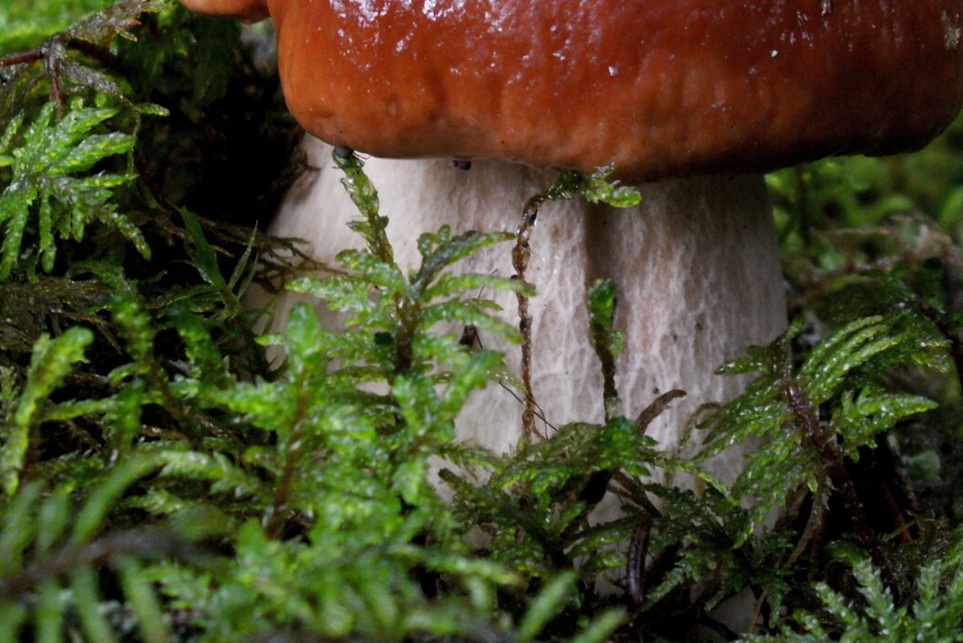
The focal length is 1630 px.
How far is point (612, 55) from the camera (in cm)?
17.8
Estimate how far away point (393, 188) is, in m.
0.217
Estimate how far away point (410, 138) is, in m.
0.184
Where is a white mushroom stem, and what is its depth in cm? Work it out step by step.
Location: (578, 245)
Endpoints: (286, 205), (781, 329)
Apparent size = √((781 − 286)² + (329 − 205)²) = 510 px
Actual size ≈ 6.6 cm
Depth = focal length × actual size ÷ apparent size = 1630 × 6.6 ÷ 510 = 21.1 cm
